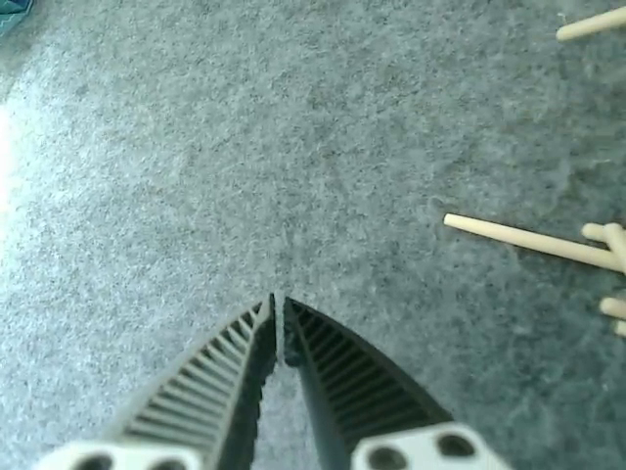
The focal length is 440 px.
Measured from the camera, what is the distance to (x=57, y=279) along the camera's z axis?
23.6 centimetres

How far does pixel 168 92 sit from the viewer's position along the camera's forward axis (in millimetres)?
249

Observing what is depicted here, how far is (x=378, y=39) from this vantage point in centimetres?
20.8

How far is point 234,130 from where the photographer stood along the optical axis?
22.2 centimetres

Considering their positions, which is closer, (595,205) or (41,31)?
(595,205)

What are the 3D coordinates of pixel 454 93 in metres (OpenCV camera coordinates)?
(0.060, -0.060, 0.185)

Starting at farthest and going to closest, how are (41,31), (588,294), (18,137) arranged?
(41,31)
(18,137)
(588,294)

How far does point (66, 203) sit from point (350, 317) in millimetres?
180

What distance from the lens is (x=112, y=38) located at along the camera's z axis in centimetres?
28.3

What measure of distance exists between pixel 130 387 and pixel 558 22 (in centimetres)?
23.9

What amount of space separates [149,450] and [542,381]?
124mm

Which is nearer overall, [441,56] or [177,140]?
[441,56]

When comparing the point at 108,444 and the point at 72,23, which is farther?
the point at 72,23

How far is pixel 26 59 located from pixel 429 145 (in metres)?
0.30

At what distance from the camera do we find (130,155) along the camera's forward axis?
0.801ft

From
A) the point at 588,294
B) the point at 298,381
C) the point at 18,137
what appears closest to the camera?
the point at 588,294

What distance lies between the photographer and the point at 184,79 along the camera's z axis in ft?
0.81

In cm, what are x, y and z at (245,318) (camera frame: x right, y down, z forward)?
(-1.8, 2.2, 12.0)

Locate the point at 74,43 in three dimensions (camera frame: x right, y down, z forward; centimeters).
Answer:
(-15.9, -12.9, 29.7)

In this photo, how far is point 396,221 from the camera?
177mm

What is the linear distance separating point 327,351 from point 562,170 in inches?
4.52

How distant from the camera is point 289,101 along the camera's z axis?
21.5 centimetres
